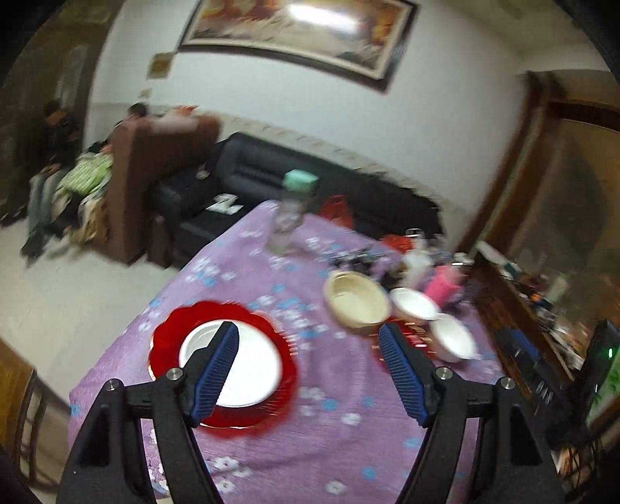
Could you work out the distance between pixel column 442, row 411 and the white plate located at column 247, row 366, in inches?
10.9 inches

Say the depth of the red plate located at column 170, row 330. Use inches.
10.9 inches

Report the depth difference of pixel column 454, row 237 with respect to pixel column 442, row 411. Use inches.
72.8 inches

